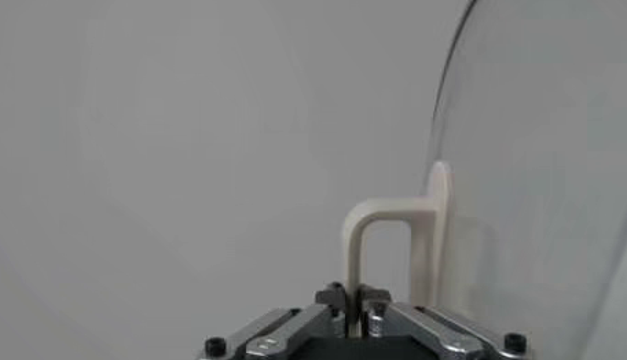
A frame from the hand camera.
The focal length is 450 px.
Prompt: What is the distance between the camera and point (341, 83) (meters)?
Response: Around 0.516 m.

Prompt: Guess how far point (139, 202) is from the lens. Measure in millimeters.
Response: About 580 mm.

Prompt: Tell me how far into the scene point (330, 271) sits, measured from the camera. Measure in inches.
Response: Roughly 22.9 in.

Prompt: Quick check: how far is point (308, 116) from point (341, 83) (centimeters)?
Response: That's roughly 5.4 cm.

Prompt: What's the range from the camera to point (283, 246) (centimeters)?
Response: The camera is 57.6 cm from point (283, 246).

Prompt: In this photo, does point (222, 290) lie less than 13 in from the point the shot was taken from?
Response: No.

